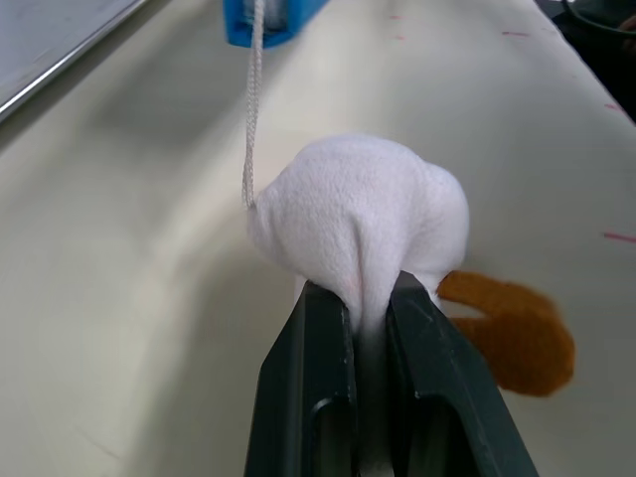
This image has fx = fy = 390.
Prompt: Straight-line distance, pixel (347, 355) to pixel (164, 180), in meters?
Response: I get 0.114 meters.

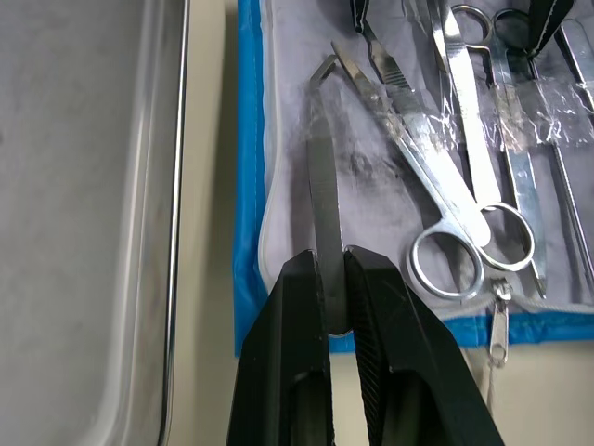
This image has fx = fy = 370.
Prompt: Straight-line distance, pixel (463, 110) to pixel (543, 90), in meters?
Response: I get 0.037 meters.

